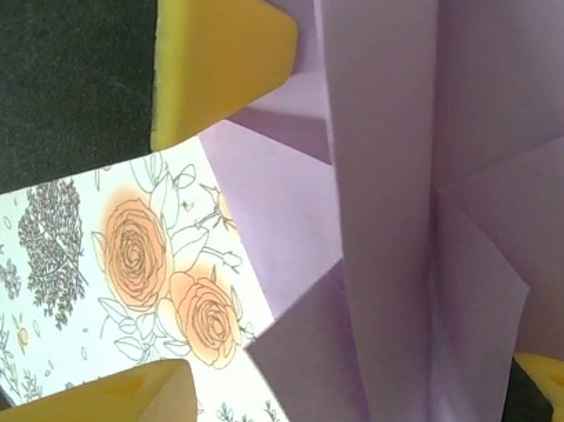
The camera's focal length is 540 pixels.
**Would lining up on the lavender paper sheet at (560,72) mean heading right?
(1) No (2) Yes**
2

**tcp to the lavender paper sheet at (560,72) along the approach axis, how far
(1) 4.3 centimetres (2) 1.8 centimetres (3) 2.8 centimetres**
3

